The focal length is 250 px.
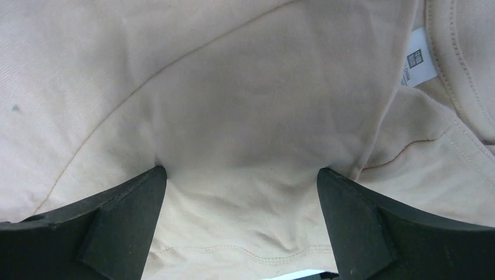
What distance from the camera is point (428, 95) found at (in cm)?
11.5

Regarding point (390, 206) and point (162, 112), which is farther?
point (162, 112)

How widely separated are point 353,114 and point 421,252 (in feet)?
0.236

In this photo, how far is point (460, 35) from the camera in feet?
0.324

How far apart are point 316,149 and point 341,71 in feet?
0.140

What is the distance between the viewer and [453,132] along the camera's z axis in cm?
12.5

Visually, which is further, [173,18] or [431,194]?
[431,194]

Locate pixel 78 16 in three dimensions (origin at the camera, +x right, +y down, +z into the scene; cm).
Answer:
(-6.3, -4.7, 9.5)

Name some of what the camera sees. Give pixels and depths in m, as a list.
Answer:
- white label [419, 58]: 0.104 m

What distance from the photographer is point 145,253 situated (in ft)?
0.389

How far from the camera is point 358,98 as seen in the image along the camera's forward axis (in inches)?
4.52

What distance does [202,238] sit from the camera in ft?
0.575

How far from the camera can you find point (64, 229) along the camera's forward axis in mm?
64

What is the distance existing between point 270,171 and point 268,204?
2.6 centimetres

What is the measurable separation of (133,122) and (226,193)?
0.212 feet

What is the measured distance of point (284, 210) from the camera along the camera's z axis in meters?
0.160

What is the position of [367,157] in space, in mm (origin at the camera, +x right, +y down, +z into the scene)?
(67, 10, 138)
